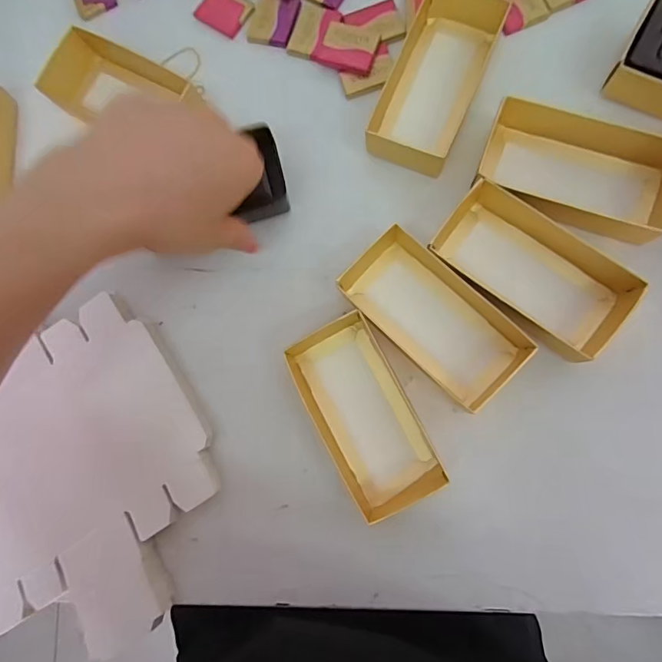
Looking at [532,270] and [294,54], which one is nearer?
[532,270]

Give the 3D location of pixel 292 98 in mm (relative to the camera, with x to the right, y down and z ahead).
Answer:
(-28, -170, 333)

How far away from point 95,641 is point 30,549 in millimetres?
74

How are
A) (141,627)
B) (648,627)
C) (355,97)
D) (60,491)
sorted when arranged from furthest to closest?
(648,627) → (355,97) → (60,491) → (141,627)

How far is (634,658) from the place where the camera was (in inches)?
32.43

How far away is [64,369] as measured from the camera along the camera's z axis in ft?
1.026

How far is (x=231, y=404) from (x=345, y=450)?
8.5cm

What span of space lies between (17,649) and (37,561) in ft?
0.209

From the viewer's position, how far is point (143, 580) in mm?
279

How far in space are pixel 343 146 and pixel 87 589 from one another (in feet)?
1.116

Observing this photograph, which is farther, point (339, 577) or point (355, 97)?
point (355, 97)

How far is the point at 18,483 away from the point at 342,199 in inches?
11.55

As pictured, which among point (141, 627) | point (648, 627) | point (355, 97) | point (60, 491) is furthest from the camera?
point (648, 627)

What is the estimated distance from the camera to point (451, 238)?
307mm

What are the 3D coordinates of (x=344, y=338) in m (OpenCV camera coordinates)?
(0.009, 0.005, 0.307)

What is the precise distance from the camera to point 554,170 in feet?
1.028

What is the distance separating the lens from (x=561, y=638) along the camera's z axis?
831mm

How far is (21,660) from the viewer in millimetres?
298

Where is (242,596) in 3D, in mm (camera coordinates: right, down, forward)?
(-56, 168, 289)

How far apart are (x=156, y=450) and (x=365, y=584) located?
0.521 feet

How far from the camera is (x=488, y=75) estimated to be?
1.042 ft

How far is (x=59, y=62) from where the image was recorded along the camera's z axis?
335 millimetres

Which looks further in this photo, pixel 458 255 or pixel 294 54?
pixel 294 54
